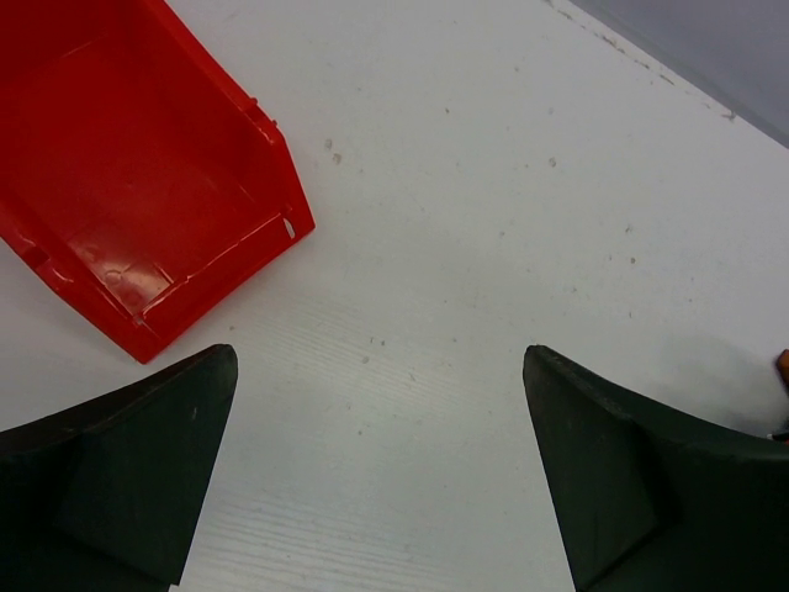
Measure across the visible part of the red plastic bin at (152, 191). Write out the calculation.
Real size: about 12.1 cm
Opposite edges: (7, 242), (218, 66)
Size in pixels = sqrt((218 - 7)^2 + (242 - 66)^2) = 275 px
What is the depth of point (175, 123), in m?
0.288
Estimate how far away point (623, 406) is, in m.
0.093
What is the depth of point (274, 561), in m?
0.277
